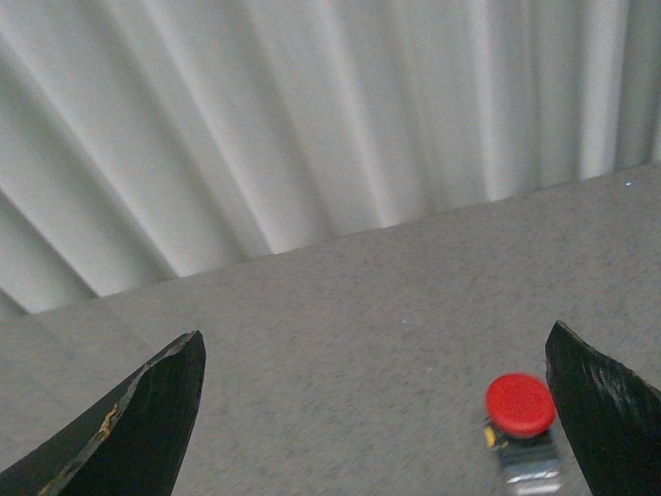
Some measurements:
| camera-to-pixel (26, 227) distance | 0.635 m. |
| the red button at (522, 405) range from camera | 0.242 m. |
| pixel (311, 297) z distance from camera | 0.508 m. |
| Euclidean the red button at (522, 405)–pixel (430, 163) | 0.351 m. |
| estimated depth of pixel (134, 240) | 0.644 m. |
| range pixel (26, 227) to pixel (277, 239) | 0.400 m. |
